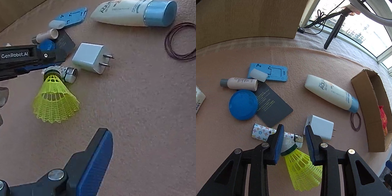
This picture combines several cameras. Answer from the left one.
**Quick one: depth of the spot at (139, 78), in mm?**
Depth: 259 mm.

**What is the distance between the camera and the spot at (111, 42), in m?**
I'd say 0.313 m.

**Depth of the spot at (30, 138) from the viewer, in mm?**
The spot at (30, 138) sits about 344 mm away.

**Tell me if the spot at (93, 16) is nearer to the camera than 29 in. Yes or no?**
yes

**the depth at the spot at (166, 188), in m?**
0.194 m.

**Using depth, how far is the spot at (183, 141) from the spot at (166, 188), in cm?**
About 5.2 cm.

